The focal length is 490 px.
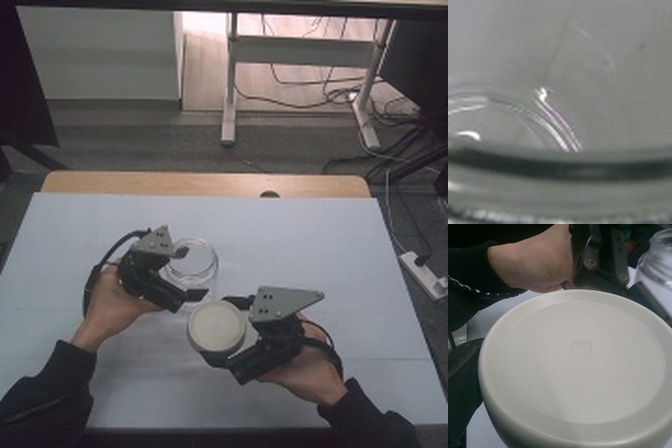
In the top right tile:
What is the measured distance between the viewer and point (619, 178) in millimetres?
65

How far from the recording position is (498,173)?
0.199ft

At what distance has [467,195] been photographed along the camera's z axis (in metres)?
0.060

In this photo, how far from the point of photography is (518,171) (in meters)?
0.061
